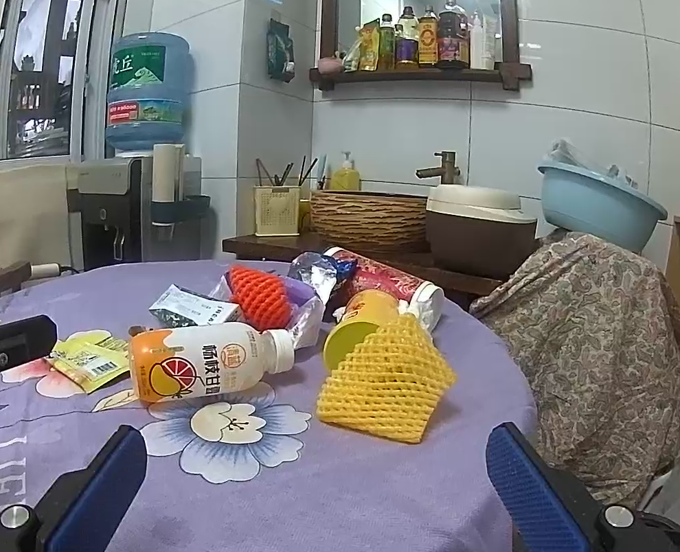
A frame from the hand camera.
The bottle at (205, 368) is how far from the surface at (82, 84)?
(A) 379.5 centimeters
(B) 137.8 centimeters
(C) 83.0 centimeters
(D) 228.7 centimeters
B
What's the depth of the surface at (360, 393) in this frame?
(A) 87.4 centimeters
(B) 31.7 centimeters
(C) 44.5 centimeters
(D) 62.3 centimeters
B
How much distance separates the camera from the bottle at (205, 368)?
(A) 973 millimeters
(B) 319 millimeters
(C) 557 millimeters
B
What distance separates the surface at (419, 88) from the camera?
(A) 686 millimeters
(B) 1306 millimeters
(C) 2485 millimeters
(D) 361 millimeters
B
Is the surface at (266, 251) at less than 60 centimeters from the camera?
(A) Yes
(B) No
B
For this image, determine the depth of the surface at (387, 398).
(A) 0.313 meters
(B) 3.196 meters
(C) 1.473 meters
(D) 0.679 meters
A
